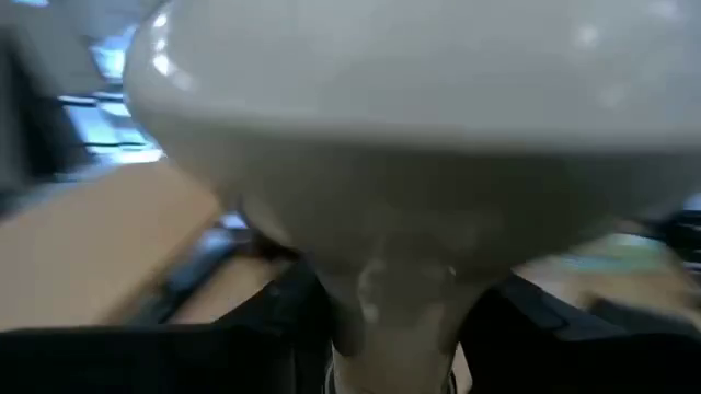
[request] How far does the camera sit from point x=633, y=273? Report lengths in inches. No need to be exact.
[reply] 20 inches
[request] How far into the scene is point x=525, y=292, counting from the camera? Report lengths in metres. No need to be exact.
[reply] 0.07 metres
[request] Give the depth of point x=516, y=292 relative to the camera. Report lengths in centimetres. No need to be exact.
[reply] 7 centimetres
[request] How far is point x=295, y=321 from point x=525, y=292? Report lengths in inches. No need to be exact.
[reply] 2 inches
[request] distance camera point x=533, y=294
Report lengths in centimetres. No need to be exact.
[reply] 7 centimetres
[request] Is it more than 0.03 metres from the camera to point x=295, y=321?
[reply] yep
